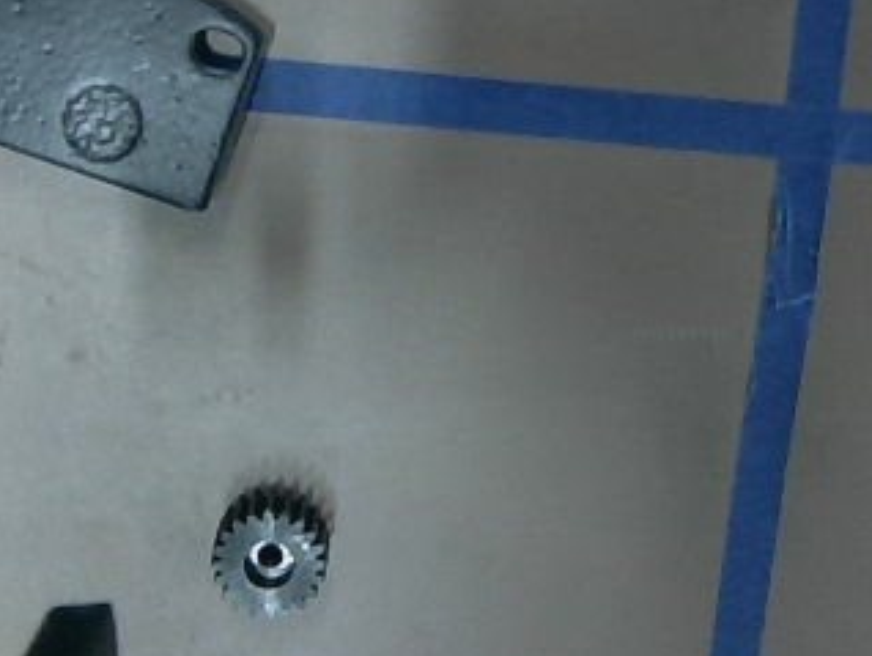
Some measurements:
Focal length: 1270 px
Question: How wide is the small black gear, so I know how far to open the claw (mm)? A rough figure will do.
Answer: About 22 millimetres.

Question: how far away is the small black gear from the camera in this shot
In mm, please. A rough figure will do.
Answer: About 241 millimetres.

